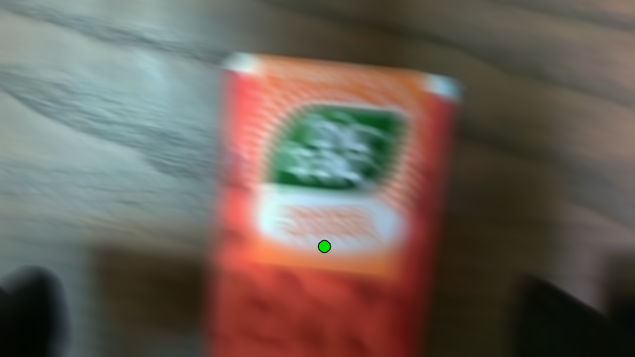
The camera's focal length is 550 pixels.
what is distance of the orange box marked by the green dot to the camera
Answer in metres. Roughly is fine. roughly 0.09 metres
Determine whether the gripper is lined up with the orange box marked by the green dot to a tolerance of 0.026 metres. yes
